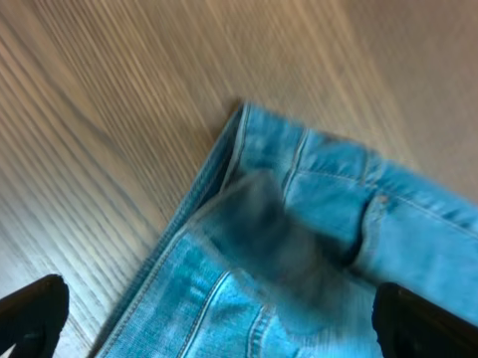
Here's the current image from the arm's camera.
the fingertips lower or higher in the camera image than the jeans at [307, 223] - Lower.
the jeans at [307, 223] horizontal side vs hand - Right.
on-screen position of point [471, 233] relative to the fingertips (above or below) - Above.
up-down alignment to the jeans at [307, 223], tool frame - Down: 4.6cm.
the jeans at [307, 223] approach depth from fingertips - 10.7cm.
